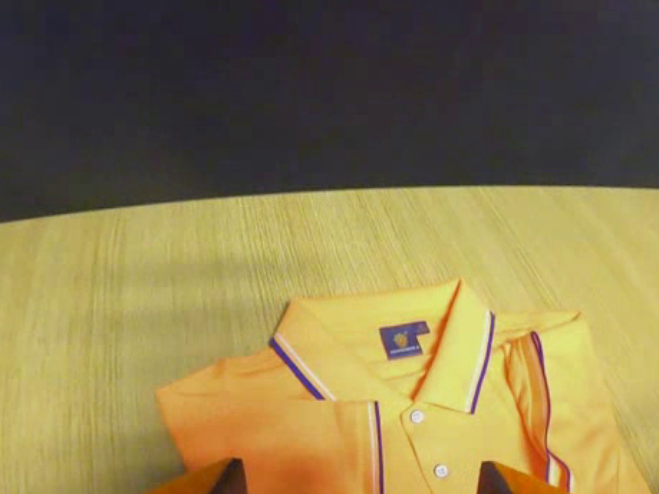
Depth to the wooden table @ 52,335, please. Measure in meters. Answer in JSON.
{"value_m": 0.299}

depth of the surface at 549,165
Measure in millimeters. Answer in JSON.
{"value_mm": 488}

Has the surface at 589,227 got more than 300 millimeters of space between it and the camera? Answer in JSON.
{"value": true}

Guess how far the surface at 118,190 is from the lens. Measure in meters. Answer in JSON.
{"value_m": 0.424}

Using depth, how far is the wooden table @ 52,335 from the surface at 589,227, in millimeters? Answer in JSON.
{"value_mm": 537}

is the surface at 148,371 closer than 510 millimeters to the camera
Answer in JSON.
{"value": true}

